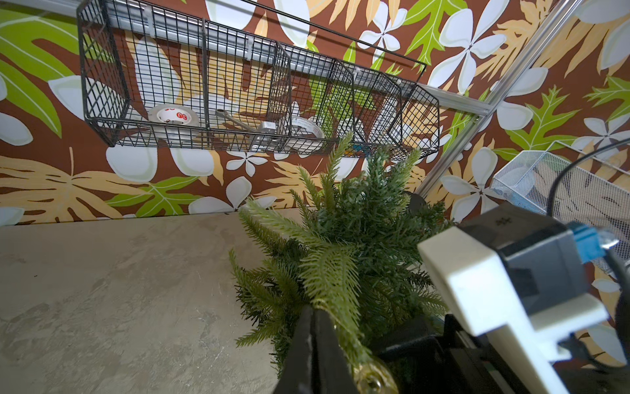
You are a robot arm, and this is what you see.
**Question:** Tell me the distance from the viewpoint to the spot at (212,60). (Unit: cm)
**Answer:** 36.5 cm

**Question:** Please tell me the depth of the spot at (453,265) as seen from the camera. (Unit: cm)
**Answer:** 8.5 cm

**Question:** Say the depth of the spot at (536,155). (Unit: cm)
**Answer:** 58.9 cm

**Question:** Which one is more distant from the lens: the spot at (425,130) or the spot at (496,286)?
**Answer:** the spot at (425,130)

**Question:** I need to know which is nearer the camera, the spot at (554,240) or the spot at (213,280).
**Answer:** the spot at (554,240)

**Question:** Estimate, in the real 3D scene, the distance from the spot at (425,130) to the spot at (212,60). (Unit: cm)
**Answer:** 60.9 cm

